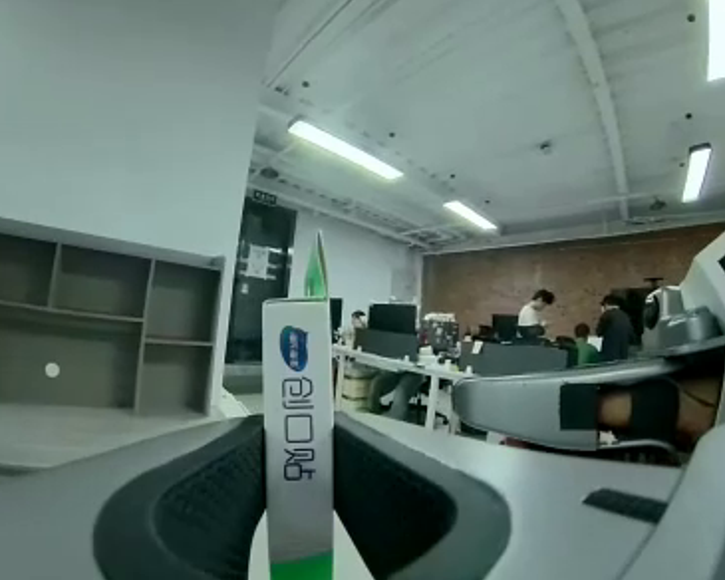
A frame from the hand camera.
### Estimate the camera's range to the spot at pixel x=372, y=394.
Options: 3.30 meters | 5.31 meters
3.30 meters

### Is it the spot at pixel x=352, y=245 or the box at pixel x=296, y=424 that's farther from the camera?
Options: the spot at pixel x=352, y=245 | the box at pixel x=296, y=424
the spot at pixel x=352, y=245

### What's the distance to the spot at pixel x=263, y=289 from the camera position?
Options: 2.01 meters | 4.03 meters
4.03 meters

### Which sits further from the lens, the spot at pixel x=155, y=271 or the spot at pixel x=432, y=205?
Options: the spot at pixel x=155, y=271 | the spot at pixel x=432, y=205
the spot at pixel x=432, y=205

### the depth at the spot at pixel x=537, y=231?
Options: 9.84 meters | 2.49 meters | 1.26 meters | 4.95 meters
4.95 meters

### What distance is there between the spot at pixel x=352, y=245 and the spot at pixel x=537, y=231?
Options: 15.29 meters | 6.95 meters | 3.16 meters | 1.44 meters
3.16 meters

### How far is the spot at pixel x=326, y=120 from me, looking through this camera?
Options: 1.46 meters | 2.47 meters
2.47 meters

### how far the box at pixel x=296, y=424 from the spot at pixel x=372, y=394
Options: 1.61 meters | 0.77 meters | 3.39 meters
3.39 meters

